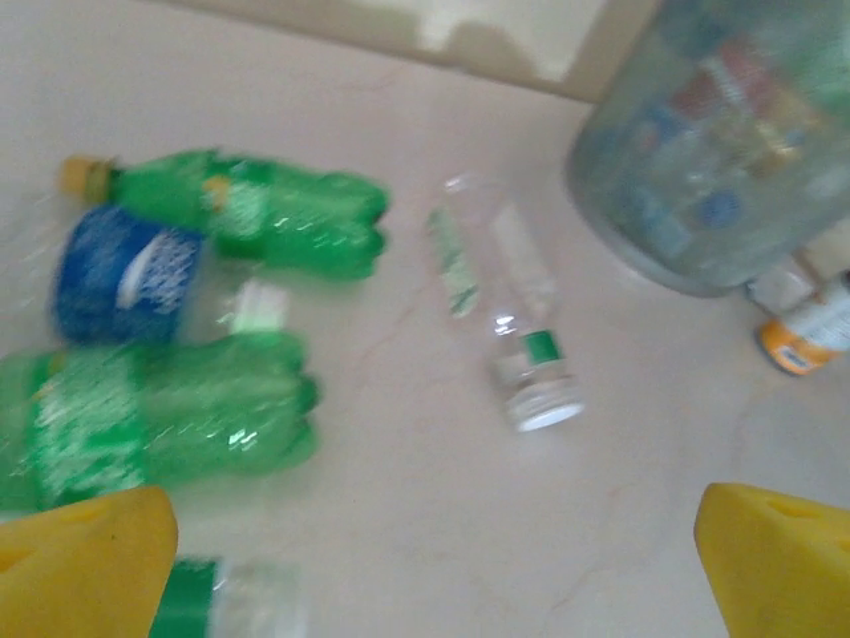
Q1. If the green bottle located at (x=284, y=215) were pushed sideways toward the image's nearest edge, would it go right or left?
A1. left

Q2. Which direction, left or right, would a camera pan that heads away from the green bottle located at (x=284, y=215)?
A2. right

